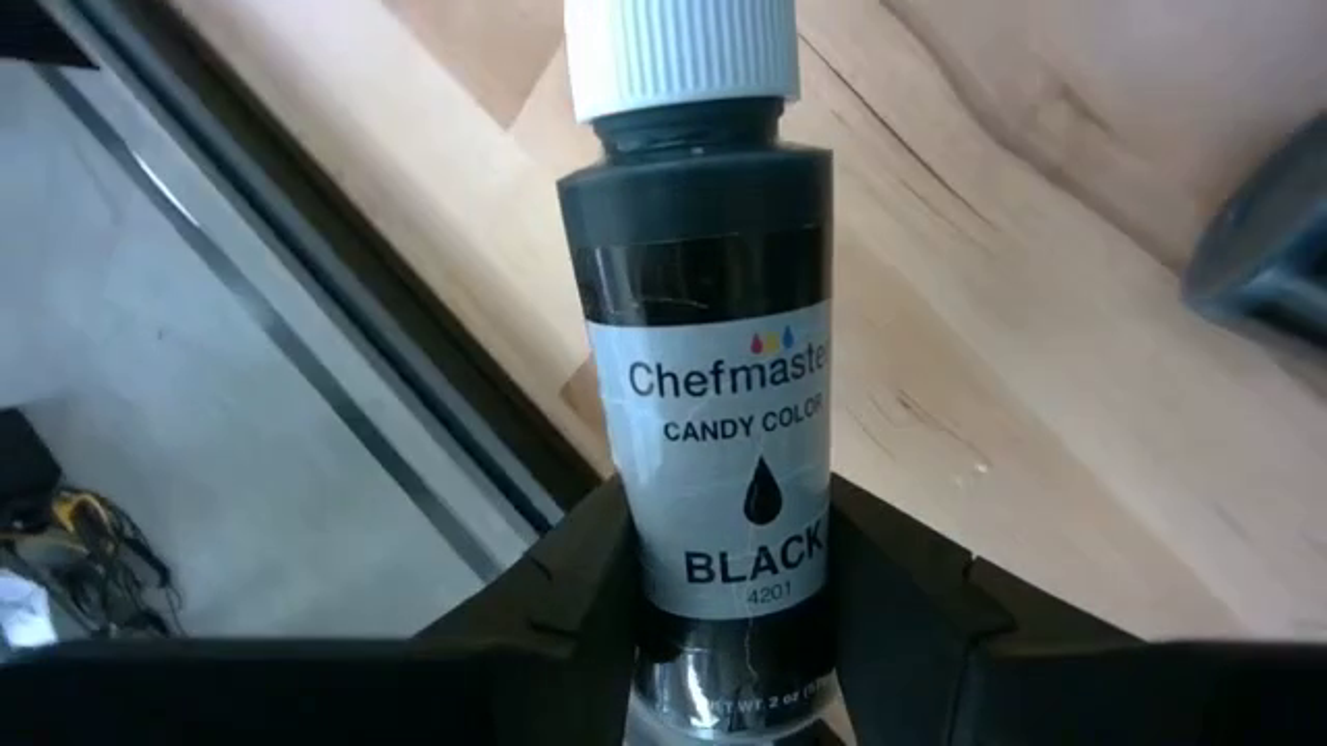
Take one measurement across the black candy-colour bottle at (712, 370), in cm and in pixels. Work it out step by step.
Actual size ≈ 2.7 cm
Endpoints: (598, 371), (829, 370)
Size in pixels = √((829 - 598)² + (371 - 370)²) = 231 px
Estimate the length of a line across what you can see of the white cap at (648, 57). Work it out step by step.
Actual size ≈ 2.5 cm
Endpoints: (569, 61), (797, 51)
Size in pixels = √((797 - 569)² + (61 - 51)²) = 228 px
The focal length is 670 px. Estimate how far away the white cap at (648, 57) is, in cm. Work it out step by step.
Distance = focal length × actual size / size in pixels = 670 × 2.5 / 228 = 7.3 cm
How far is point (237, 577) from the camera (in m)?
2.03
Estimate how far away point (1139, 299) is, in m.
0.13
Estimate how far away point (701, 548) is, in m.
0.08
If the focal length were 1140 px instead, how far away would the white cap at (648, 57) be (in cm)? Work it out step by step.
Distance = focal length × actual size / size in pixels = 1140 × 2.5 / 228 = 12.5 cm
